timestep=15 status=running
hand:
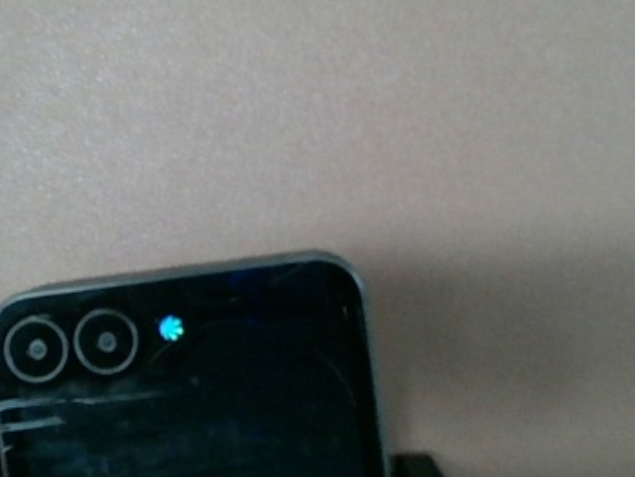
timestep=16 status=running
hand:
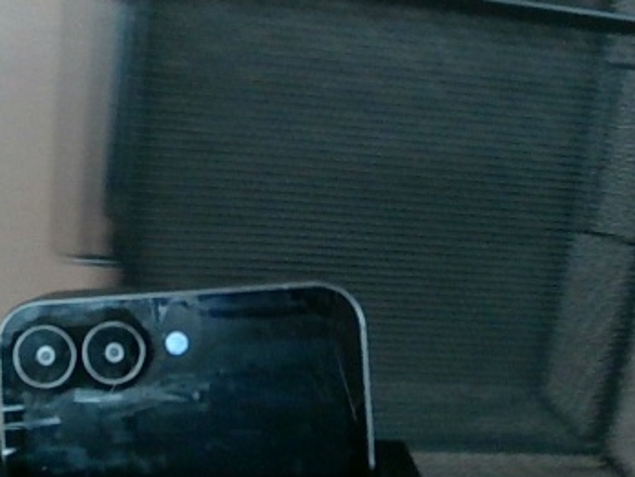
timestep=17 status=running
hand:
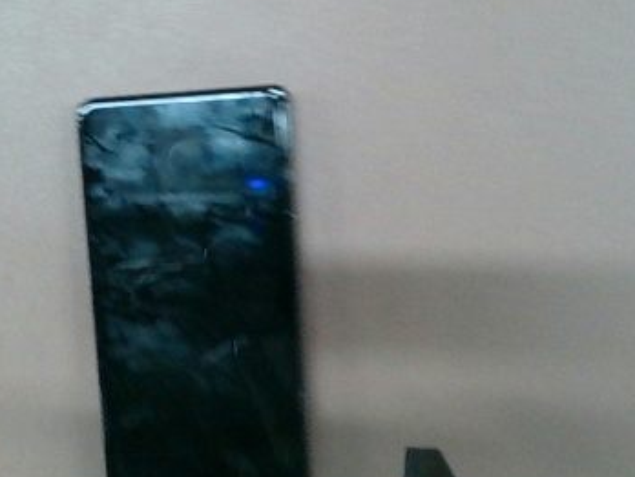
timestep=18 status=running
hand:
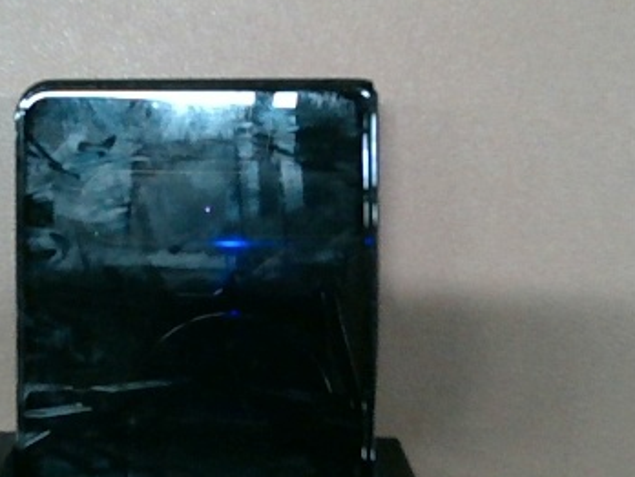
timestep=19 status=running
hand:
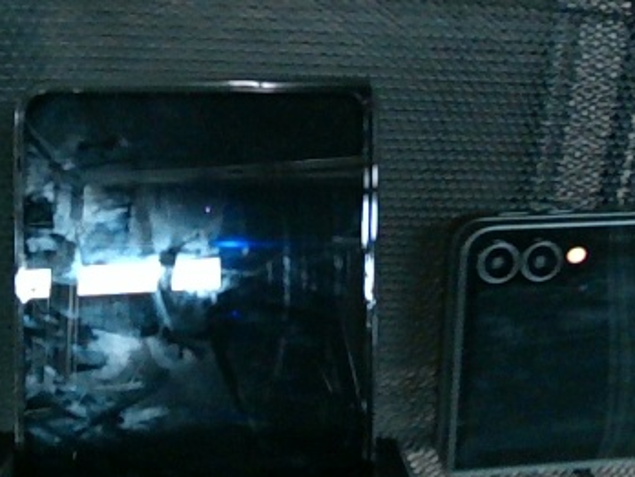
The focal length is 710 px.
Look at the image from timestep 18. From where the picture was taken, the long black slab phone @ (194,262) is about 5.4 in away.
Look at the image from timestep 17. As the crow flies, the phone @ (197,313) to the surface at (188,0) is 4.1 in.
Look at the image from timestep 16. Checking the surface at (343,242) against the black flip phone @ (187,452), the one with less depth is the black flip phone @ (187,452).
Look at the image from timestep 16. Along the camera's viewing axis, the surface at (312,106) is 13.9 in out.
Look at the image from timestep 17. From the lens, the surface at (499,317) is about 10.1 in away.
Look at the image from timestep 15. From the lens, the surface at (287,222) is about 5.7 in away.
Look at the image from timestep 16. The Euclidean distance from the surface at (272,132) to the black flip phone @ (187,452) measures 9.1 in.
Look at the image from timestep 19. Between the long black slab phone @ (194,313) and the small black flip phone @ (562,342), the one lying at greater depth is the small black flip phone.
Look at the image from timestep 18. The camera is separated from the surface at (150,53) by 5.9 in.
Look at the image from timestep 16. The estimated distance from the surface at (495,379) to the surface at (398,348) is 2.5 in.
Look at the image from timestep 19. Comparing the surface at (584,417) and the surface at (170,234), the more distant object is the surface at (584,417).
